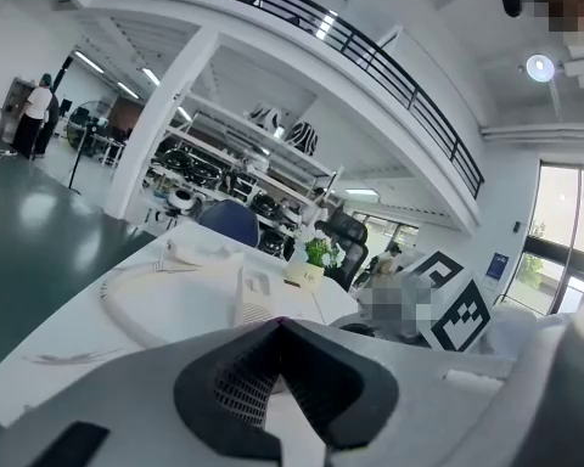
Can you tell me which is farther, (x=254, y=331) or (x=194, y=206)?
(x=194, y=206)

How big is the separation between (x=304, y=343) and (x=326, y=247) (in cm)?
50.8

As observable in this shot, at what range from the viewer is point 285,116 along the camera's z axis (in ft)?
10.380

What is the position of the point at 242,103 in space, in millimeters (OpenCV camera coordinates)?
(-1027, -2788, 3344)

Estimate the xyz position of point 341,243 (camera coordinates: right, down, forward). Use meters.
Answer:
(0.378, 0.080, 1.393)

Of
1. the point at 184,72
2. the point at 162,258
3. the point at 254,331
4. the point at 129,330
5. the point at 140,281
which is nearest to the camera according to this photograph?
the point at 254,331

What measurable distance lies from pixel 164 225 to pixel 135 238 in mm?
919

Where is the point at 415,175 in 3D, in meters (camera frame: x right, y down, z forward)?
(1.844, -0.841, 2.402)

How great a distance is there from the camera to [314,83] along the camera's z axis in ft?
5.454

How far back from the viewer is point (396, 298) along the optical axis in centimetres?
16.6

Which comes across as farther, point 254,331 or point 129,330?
point 129,330

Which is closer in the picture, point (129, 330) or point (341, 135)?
point (129, 330)

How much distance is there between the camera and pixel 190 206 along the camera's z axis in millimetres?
1835

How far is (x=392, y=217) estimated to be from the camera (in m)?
4.478

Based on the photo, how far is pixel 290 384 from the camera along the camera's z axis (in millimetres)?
86

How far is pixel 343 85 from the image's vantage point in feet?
5.535

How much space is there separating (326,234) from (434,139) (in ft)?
9.087

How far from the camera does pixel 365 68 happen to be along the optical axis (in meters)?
1.894

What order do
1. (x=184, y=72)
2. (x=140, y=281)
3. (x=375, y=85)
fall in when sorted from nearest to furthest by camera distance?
(x=140, y=281) → (x=184, y=72) → (x=375, y=85)

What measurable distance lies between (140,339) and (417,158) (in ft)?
9.665

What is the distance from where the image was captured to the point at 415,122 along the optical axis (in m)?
1.916

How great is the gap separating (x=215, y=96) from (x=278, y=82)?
1.883 metres

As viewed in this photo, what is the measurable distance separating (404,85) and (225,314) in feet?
11.242
